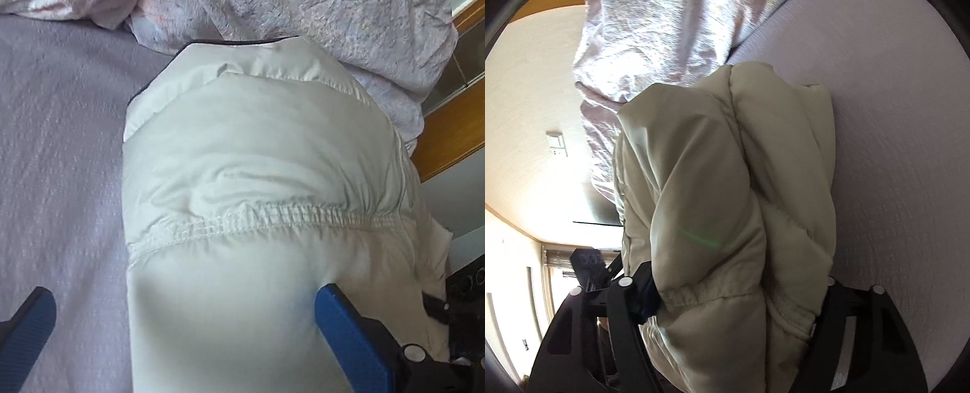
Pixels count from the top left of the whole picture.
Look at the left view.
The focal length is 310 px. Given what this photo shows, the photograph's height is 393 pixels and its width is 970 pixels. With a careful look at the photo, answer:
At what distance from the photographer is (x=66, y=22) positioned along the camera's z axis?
23.1cm

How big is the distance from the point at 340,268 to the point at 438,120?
1583 mm

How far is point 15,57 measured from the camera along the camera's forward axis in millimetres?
183

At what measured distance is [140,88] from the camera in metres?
0.247

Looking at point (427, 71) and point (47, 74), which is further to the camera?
point (427, 71)

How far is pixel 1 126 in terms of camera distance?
6.21 inches

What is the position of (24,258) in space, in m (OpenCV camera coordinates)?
(-0.116, 0.034, 0.138)

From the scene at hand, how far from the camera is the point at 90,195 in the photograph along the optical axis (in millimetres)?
181

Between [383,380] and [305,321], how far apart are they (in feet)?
0.160

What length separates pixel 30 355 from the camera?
7.2 centimetres

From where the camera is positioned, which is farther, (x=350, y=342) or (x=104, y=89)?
(x=104, y=89)

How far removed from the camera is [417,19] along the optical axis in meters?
0.371

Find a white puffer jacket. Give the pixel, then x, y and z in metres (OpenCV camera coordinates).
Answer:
(266,187), at (0.010, -0.004, 0.131)

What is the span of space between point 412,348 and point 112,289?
6.04 inches

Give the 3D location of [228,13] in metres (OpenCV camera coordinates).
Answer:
(-0.007, -0.188, 0.284)

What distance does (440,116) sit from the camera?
1.312 meters

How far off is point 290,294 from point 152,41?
10.74 inches
